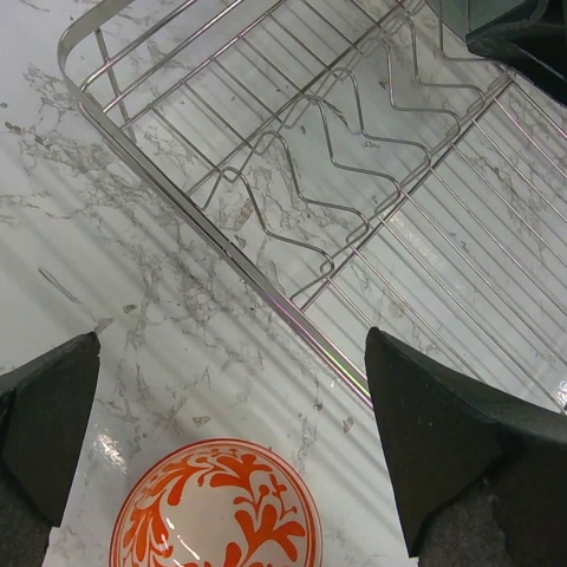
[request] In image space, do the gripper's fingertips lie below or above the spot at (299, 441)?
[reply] above
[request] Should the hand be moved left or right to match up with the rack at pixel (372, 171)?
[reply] right
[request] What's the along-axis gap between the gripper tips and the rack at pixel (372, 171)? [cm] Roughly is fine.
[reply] 22 centimetres
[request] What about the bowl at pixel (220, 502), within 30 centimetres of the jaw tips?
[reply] yes
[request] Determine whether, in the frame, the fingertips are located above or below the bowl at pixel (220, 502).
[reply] above
